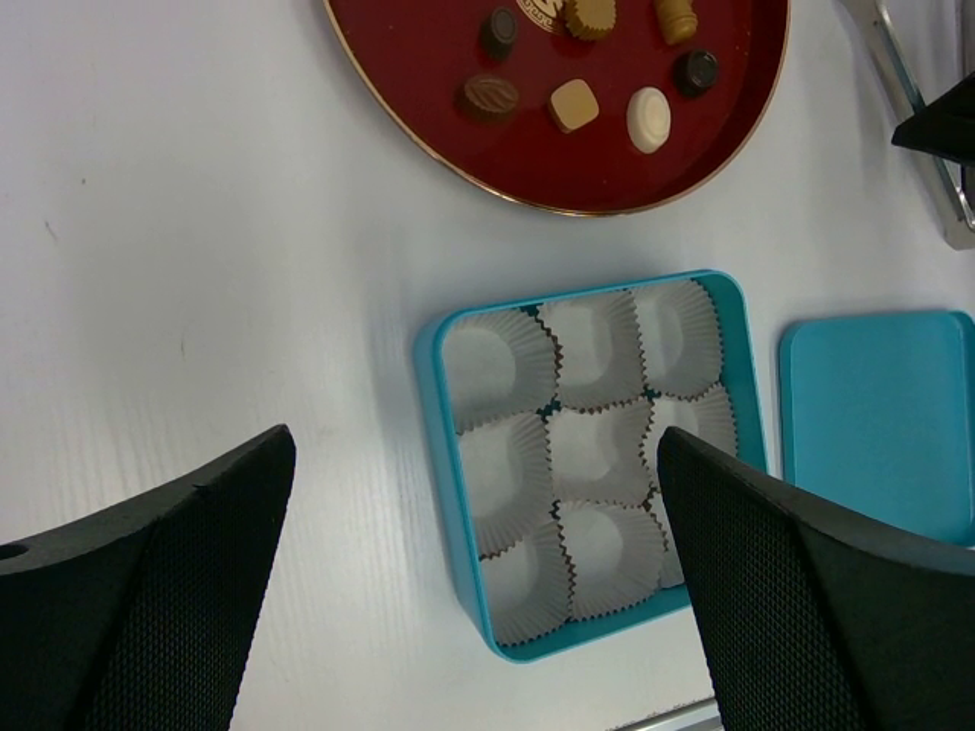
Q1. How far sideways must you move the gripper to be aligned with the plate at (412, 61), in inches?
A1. left by 1.5

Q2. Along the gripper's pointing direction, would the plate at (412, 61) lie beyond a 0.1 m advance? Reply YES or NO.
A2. YES.

